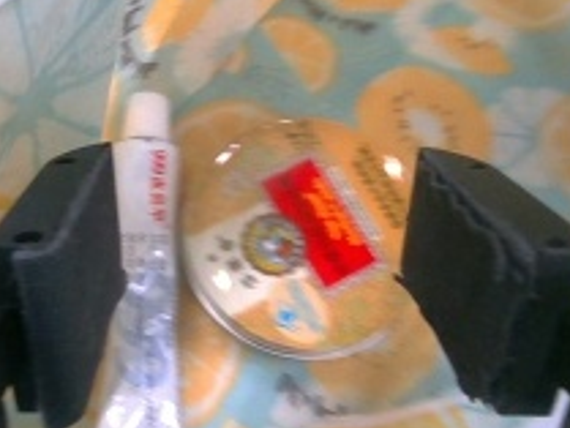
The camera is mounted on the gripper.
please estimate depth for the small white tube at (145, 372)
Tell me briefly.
Depth: 152 mm.
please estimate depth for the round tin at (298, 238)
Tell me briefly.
Depth: 166 mm.
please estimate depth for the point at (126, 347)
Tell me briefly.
Depth: 152 mm.
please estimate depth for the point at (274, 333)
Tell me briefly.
Depth: 156 mm.
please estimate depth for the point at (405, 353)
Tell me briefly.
Depth: 181 mm.
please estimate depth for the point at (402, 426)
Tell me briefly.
Depth: 174 mm.
